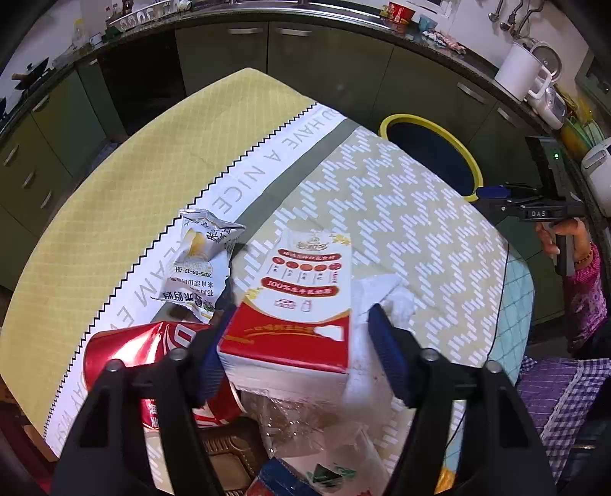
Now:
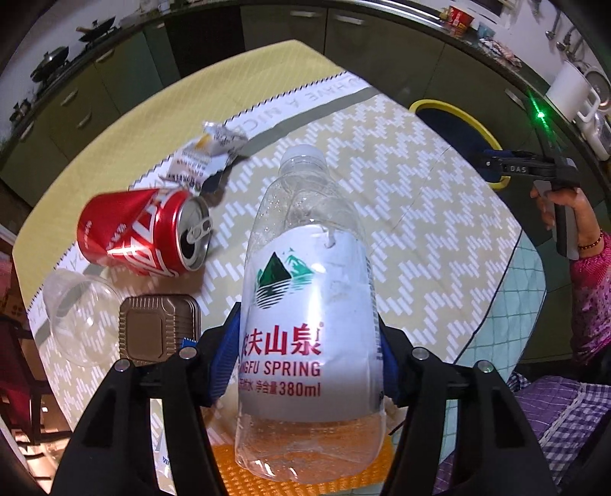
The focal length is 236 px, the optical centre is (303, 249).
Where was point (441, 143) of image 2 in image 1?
[430, 177]
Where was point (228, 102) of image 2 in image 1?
[196, 163]
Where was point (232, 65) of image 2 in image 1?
[188, 110]
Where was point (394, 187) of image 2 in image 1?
[404, 246]
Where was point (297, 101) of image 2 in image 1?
[276, 152]
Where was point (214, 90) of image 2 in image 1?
[174, 148]
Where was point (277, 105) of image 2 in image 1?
[256, 162]
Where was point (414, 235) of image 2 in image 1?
[432, 292]
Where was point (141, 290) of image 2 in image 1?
hidden
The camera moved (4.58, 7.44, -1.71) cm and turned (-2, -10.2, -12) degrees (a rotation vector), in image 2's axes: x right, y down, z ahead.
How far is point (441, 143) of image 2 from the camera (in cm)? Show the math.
In image 1: (430, 177)
Lens distortion: too large to triangulate
Estimated depth ≈ 24.5 cm
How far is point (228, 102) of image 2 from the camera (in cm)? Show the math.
In image 1: (196, 163)
Lens distortion: too large to triangulate
Estimated depth ≈ 25.5 cm
